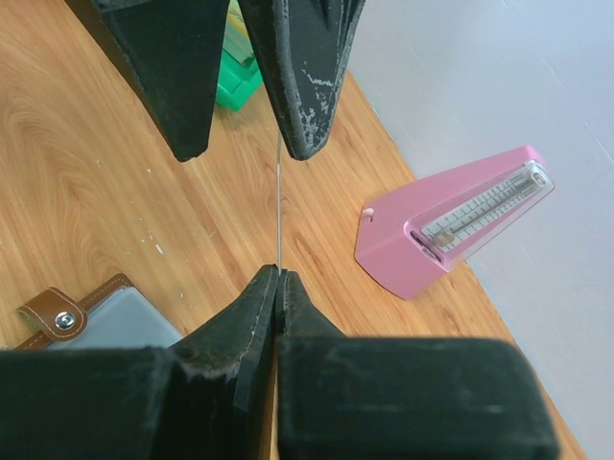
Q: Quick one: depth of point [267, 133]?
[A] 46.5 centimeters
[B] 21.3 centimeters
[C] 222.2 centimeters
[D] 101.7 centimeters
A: A
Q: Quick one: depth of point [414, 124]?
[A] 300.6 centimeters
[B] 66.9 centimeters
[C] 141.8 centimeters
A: B
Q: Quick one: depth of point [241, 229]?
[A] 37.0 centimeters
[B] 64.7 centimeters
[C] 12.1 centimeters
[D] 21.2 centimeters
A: A
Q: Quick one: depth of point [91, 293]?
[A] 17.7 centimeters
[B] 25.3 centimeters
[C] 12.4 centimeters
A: B
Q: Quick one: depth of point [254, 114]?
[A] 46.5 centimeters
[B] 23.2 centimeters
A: A
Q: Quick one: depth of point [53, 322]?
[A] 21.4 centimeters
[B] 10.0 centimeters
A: A
